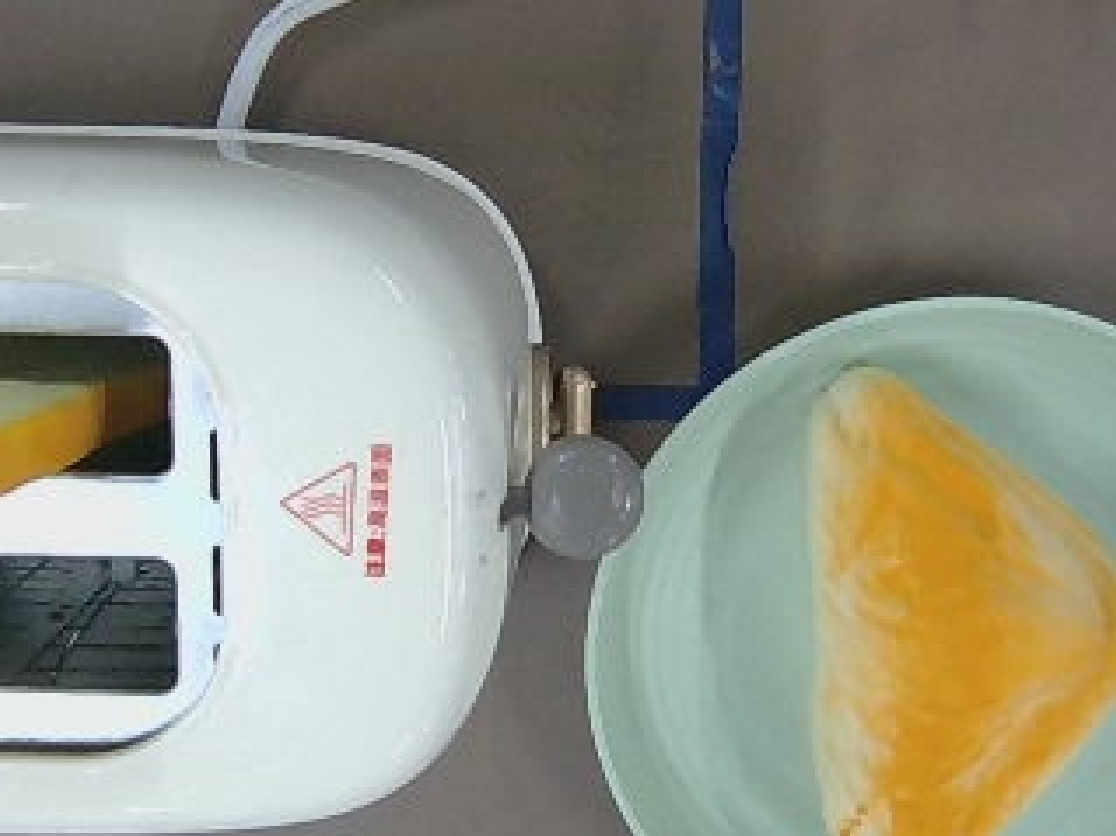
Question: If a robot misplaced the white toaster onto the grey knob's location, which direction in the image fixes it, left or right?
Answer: left

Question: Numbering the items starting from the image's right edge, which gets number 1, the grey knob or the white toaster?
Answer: the grey knob

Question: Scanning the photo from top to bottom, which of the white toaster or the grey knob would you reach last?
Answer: the white toaster

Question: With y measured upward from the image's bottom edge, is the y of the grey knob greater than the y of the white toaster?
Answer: yes

